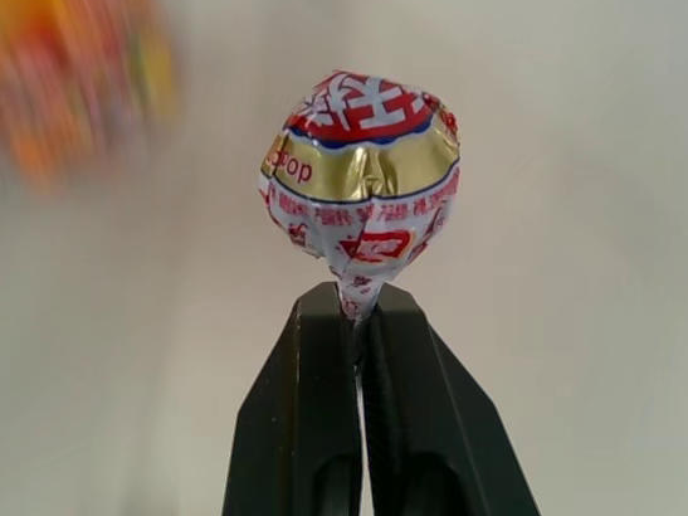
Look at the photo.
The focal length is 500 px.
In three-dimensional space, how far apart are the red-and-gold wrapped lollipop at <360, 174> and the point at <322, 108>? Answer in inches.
0.5 inches
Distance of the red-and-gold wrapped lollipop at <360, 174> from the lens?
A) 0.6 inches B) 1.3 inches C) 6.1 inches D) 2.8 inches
D) 2.8 inches
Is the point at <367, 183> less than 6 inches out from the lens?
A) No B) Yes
B) Yes
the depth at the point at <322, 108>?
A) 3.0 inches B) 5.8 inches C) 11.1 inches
A) 3.0 inches
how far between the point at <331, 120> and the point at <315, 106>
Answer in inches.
0.2 inches
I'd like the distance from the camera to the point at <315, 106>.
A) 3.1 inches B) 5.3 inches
A) 3.1 inches
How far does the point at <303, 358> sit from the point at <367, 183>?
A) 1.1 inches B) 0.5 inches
A) 1.1 inches
